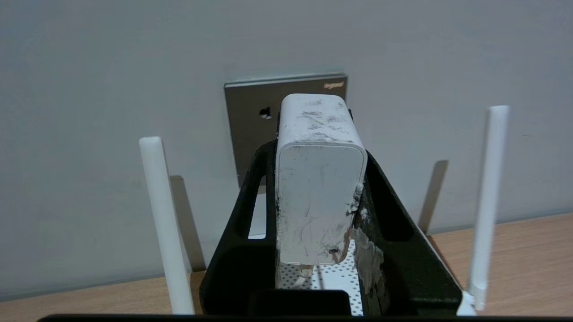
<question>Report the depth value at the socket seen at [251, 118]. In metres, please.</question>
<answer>Roughly 0.217 m</answer>
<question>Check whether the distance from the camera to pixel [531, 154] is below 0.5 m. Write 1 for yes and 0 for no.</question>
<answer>1</answer>
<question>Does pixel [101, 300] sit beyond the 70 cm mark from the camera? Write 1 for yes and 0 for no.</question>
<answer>0</answer>
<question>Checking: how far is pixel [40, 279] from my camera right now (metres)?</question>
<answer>Roughly 0.277 m</answer>
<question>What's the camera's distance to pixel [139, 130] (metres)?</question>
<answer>Roughly 0.217 m</answer>
